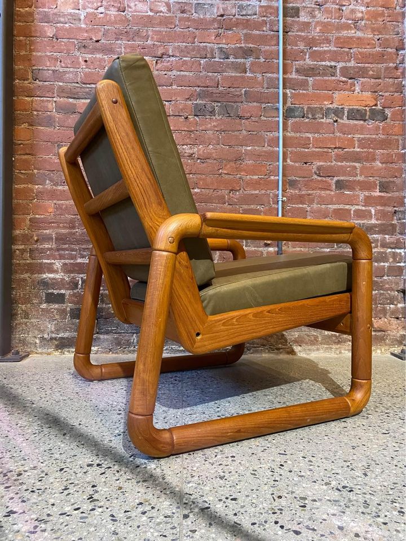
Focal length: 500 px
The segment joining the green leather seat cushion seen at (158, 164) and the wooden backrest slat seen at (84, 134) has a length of 0.3 meters.
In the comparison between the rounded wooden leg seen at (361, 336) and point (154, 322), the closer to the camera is point (154, 322).
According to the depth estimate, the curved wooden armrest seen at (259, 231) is 1.2 meters from the camera.
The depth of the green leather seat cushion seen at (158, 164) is 1.2 meters.
